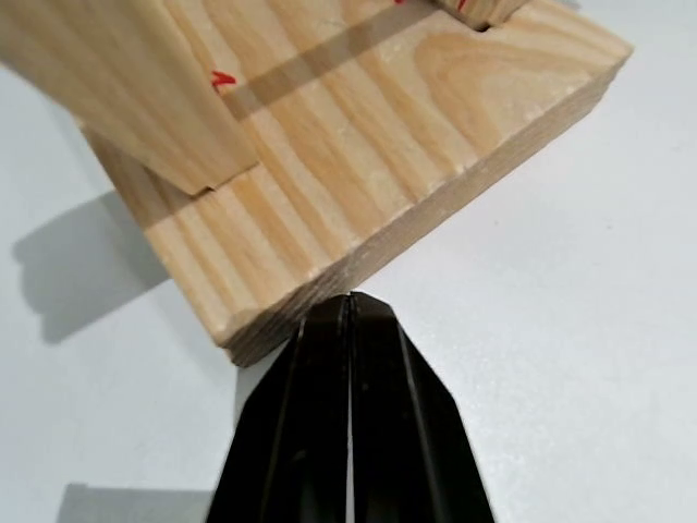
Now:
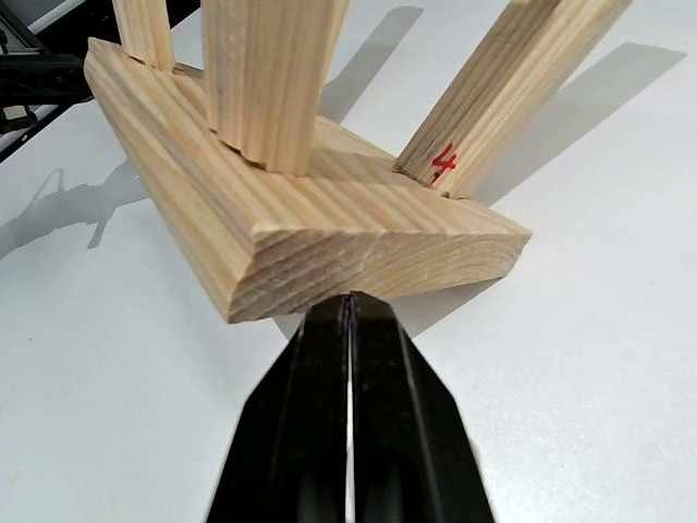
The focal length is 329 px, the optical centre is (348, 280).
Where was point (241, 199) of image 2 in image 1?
moved
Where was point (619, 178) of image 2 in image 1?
hidden
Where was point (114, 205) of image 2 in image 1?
out of view
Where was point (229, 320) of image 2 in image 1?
moved
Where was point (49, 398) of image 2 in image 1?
out of view
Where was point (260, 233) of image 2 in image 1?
moved
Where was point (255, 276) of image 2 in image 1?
moved
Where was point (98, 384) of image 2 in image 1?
out of view
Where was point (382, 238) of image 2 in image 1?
moved
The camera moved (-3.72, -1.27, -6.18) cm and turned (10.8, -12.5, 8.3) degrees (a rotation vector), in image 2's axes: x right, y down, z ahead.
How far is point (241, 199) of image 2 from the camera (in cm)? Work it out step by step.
In image 1: it moved, so can't triangulate
Estimated depth ≈ 8.3 cm
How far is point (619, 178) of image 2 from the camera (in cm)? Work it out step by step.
In image 1: hidden, so can't triangulate
Estimated depth ≈ 17.6 cm
